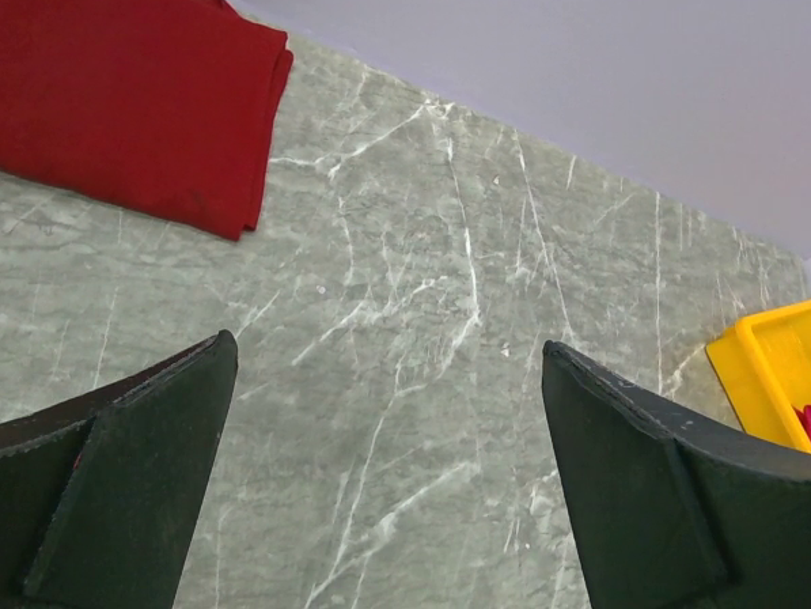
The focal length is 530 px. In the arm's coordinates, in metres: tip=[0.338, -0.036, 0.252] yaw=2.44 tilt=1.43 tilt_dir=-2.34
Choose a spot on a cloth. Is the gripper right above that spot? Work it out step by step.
Cloth: pixel (128, 93)
Spot straight below the gripper: (224, 485)
Gap right in the picture ≈ -0.124 m
Gap up in the picture ≈ 0.255 m
Picture right, in the arm's axes = (cos(yaw), sin(yaw)) = (cos(2.44), sin(2.44)) = (-0.764, 0.645)
Picture up, in the arm's axes = (-sin(yaw), cos(yaw)) = (-0.645, -0.764)
Move = gap right × picture right + gap up × picture up = -0.124 × (-0.764, 0.645) + 0.255 × (-0.645, -0.764) = (-0.070, -0.275) m
Target = tip + move = (0.338, -0.036) + (-0.070, -0.275) = (0.268, -0.311) m
Length of the move = √((-0.070)² + (-0.275)²) = 0.284 m
Lined up (within 0.02 m)? 0.284 ≥ 0.02, so no
